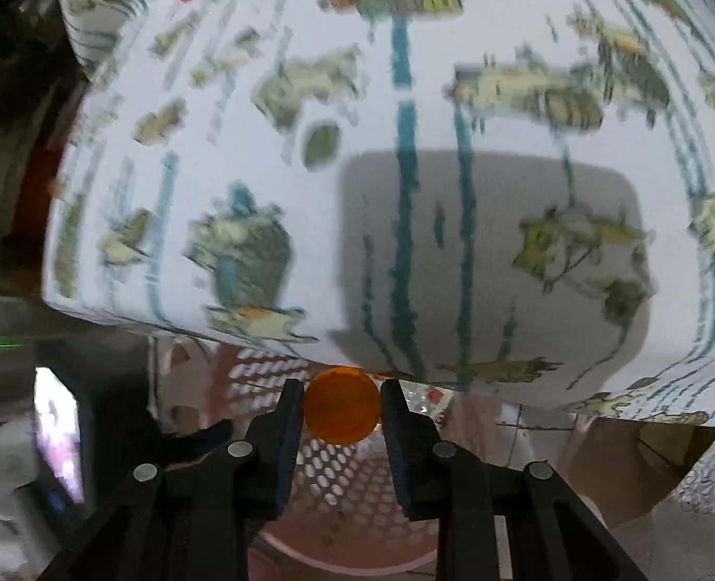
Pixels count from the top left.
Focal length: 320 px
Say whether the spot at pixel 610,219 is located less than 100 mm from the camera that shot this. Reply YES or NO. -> YES
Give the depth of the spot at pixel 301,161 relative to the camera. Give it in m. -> about 0.097 m
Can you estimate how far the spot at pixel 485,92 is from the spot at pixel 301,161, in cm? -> about 6.4 cm
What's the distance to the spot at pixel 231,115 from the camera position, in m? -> about 0.111 m
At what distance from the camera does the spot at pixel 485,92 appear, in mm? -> about 81 mm
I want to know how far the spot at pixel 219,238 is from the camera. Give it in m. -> about 0.105 m
